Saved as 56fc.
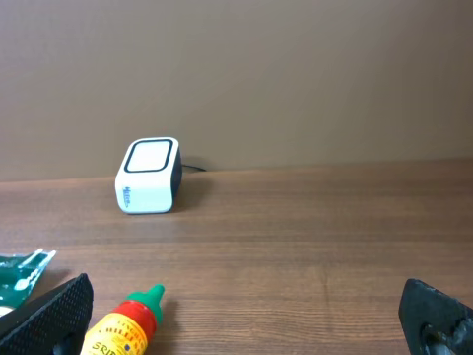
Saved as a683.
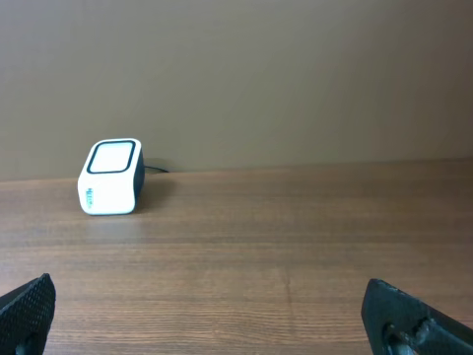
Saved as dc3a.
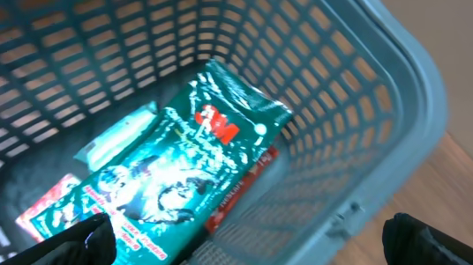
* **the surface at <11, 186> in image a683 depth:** 60.5 cm
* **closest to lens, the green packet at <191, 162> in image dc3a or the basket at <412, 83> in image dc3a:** the basket
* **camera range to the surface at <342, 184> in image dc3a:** 22.4 cm
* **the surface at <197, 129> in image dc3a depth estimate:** 36.9 cm
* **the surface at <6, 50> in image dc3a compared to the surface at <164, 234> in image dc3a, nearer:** the surface at <6, 50> in image dc3a
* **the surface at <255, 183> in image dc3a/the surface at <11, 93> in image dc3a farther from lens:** the surface at <255, 183> in image dc3a
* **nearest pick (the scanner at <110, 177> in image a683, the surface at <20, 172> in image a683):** the scanner at <110, 177> in image a683
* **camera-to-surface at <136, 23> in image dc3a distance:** 29.9 cm
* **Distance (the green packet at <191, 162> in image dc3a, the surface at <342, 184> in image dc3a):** 18.9 cm
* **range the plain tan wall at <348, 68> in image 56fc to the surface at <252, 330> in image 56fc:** 45.4 cm
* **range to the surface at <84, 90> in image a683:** 56.4 cm
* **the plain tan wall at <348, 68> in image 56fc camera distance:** 54.9 cm
